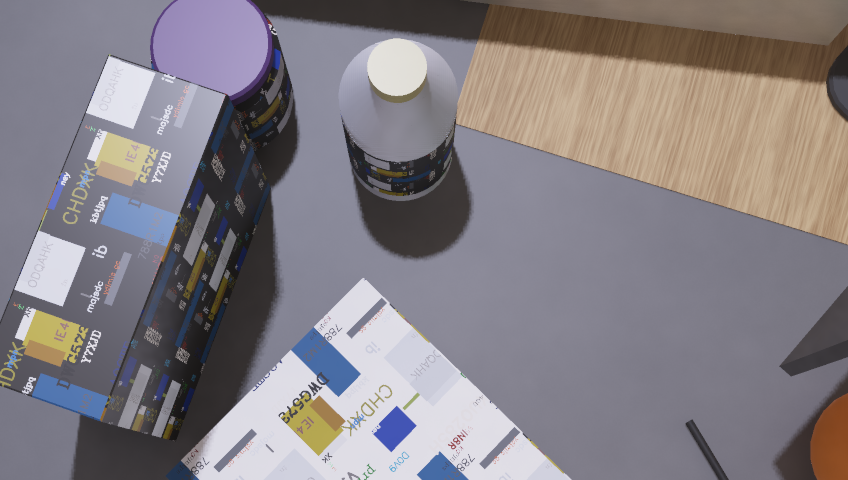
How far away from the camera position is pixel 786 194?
87.7 cm

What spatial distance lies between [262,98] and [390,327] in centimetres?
15.2

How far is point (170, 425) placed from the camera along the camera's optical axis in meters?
0.814

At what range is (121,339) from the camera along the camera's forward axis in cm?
65.3

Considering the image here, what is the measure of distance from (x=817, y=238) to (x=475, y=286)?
212 mm

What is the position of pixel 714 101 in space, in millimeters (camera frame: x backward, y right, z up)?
(-888, 181, 86)

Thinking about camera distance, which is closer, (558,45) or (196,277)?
(196,277)

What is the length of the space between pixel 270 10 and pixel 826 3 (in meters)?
0.338

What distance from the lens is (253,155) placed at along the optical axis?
0.787 m

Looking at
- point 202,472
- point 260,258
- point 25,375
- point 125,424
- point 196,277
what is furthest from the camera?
point 260,258

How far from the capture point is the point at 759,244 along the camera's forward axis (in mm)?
873

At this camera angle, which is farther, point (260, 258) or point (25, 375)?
point (260, 258)

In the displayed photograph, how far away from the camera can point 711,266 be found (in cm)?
87.0

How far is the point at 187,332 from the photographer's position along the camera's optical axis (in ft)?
2.534

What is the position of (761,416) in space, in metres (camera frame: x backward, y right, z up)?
(-0.853, 0.202, -0.106)

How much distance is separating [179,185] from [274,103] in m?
0.169

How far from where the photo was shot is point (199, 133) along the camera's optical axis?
0.671 meters

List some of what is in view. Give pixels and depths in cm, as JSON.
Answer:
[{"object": "bottle", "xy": [399, 118], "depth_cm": 73.9}]
